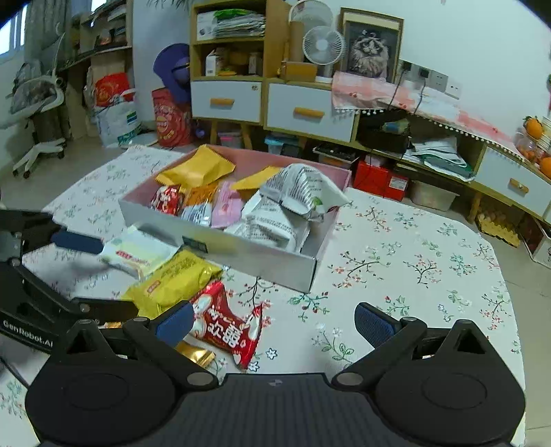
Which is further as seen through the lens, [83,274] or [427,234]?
[427,234]

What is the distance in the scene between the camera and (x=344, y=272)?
268 millimetres

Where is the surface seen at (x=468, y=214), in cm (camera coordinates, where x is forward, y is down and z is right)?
(97.3, -14.1, 92.0)

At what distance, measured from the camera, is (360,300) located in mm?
240

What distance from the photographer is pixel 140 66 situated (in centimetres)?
127.9

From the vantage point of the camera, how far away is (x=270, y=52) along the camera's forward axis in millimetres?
835

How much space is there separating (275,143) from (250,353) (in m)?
1.049

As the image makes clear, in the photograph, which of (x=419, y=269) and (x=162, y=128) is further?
(x=162, y=128)

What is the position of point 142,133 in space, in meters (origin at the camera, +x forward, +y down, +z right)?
(1.499, -0.769, -0.939)

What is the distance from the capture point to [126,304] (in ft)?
0.520

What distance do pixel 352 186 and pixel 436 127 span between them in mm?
459

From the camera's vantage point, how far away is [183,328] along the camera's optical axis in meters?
0.109

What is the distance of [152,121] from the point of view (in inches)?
57.73

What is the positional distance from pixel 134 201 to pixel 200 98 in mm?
975

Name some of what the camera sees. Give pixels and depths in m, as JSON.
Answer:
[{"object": "yellow packet", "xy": [176, 279], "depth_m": 0.212}, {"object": "red packet", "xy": [227, 330], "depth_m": 0.174}, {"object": "box wall", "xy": [262, 258], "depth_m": 0.232}, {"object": "white packet", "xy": [138, 254], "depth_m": 0.252}]

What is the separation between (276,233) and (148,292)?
0.423ft

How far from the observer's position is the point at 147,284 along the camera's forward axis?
20.8cm

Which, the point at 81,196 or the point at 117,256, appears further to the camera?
the point at 81,196
